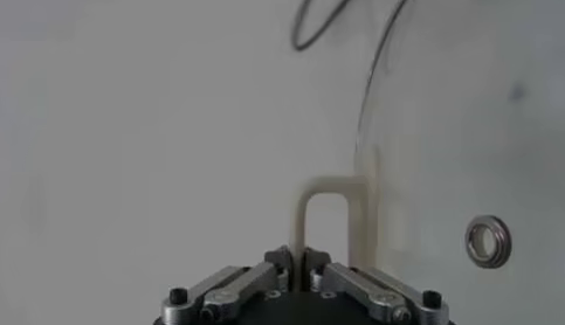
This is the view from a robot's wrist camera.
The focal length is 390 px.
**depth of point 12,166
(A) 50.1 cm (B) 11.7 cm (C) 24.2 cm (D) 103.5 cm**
A

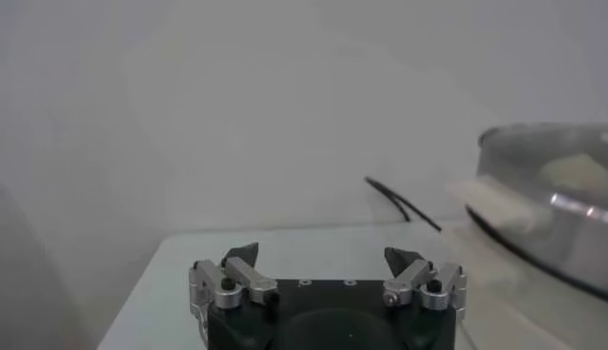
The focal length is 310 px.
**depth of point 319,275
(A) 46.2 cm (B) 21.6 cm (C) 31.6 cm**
A

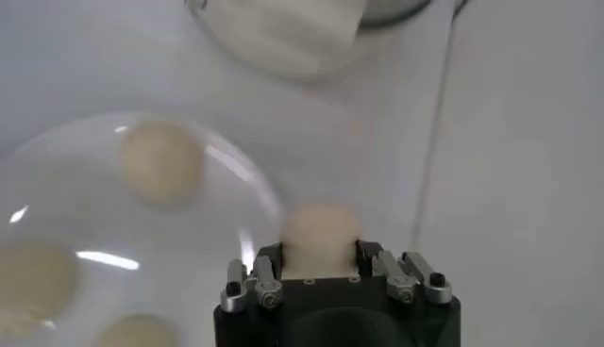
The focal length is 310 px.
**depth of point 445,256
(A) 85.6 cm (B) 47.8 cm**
B

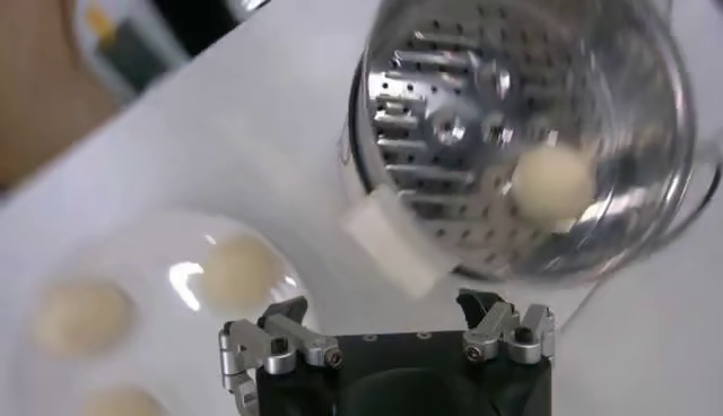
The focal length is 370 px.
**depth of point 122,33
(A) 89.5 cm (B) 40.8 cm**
A

